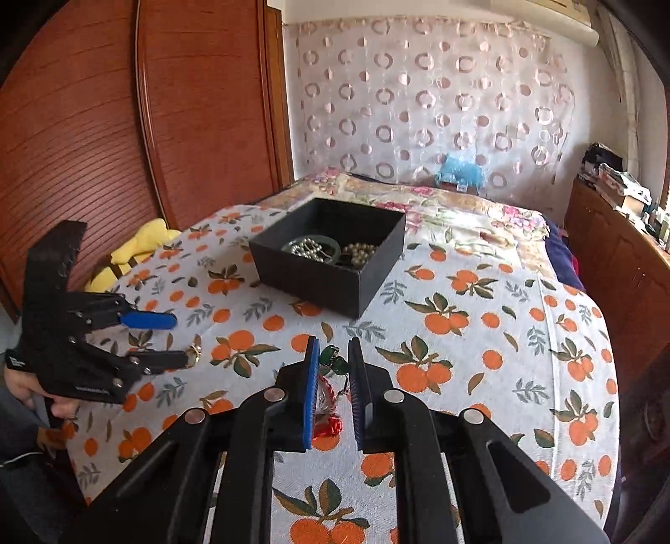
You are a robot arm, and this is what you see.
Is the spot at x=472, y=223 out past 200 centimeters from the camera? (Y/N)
N

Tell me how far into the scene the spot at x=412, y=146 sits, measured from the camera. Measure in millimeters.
1748 millimeters

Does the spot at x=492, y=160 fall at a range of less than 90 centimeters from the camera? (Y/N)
N

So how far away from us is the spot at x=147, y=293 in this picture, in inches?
12 inches

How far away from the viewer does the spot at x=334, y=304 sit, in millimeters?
241 millimeters

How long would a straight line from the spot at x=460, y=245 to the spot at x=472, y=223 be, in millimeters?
244 millimeters

